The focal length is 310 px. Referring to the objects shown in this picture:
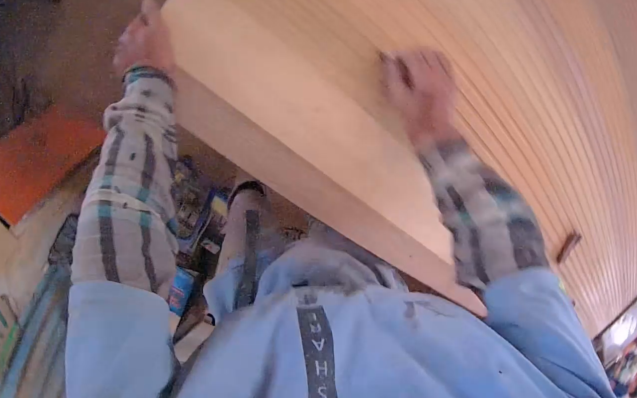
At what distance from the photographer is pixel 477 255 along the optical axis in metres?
0.325

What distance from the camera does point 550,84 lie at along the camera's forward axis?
1.240 feet

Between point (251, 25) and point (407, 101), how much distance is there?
0.716 ft

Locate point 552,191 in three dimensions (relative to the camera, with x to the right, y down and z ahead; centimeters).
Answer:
(47.8, -0.9, 49.4)

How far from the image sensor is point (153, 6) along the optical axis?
0.294m

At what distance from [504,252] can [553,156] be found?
0.309 meters

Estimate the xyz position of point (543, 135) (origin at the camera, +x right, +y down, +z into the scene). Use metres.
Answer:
(0.402, -0.111, 0.431)

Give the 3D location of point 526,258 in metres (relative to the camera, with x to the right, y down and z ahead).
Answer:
(0.242, 0.074, 0.294)

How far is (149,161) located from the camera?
27.0 centimetres

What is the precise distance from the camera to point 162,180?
28.8cm

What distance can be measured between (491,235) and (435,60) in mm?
220

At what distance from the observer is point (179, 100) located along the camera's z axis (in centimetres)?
37.3

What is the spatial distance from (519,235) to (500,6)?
0.330m

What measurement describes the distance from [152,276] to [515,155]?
55.3 cm

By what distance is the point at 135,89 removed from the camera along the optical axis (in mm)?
290

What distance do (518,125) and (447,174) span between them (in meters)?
0.219

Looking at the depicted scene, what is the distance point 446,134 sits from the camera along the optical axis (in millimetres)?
344

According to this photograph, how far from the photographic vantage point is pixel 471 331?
0.231 m
